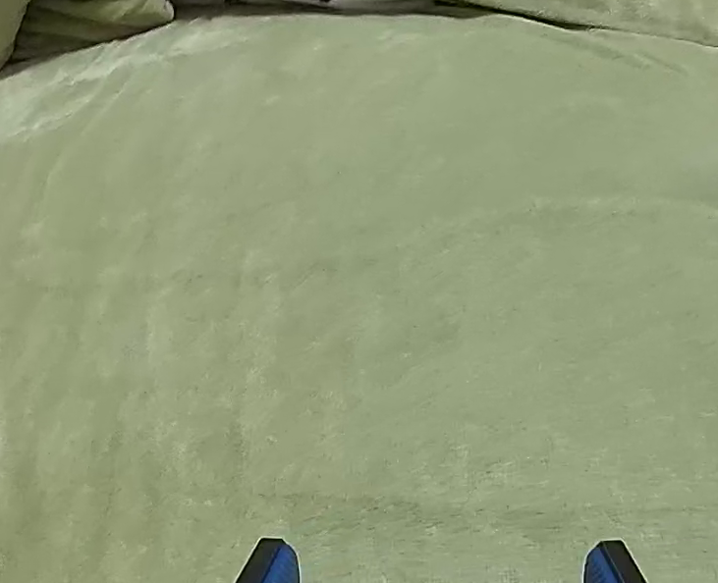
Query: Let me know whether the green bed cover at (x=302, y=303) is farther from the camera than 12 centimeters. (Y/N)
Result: Y
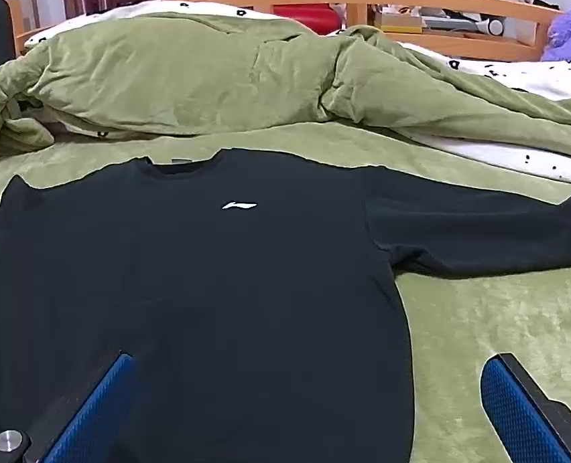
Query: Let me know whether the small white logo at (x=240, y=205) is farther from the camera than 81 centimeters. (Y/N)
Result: N
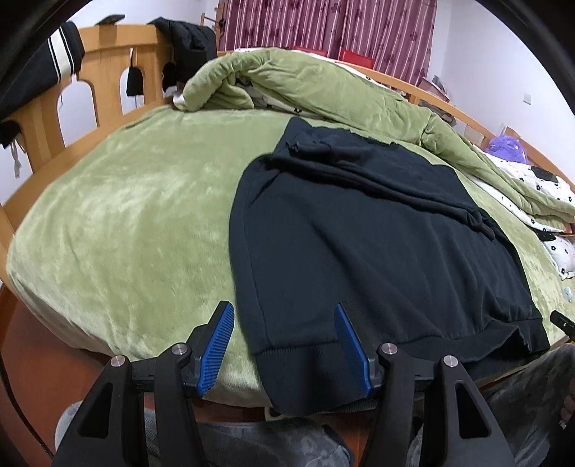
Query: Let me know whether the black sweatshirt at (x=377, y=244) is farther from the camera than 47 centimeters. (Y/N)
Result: N
